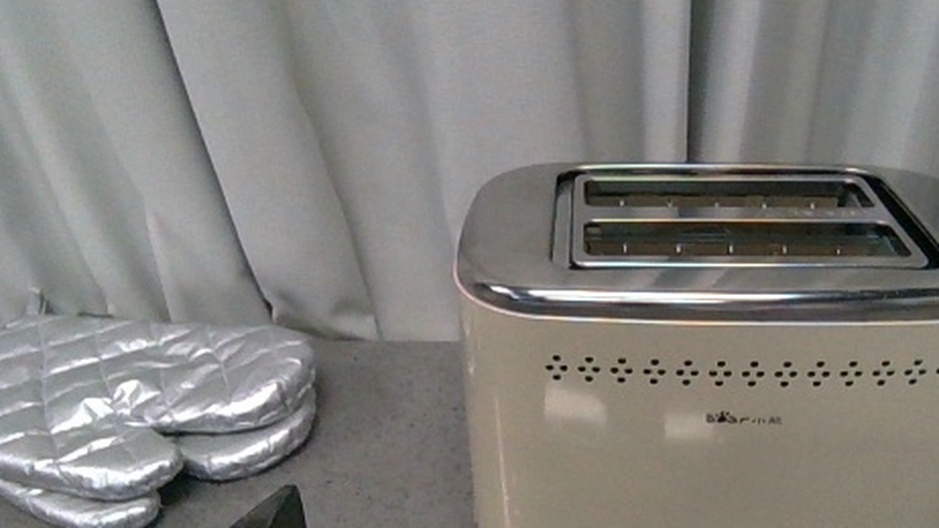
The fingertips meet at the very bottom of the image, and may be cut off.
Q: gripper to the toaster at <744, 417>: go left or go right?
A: right
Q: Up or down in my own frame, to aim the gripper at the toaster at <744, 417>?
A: down
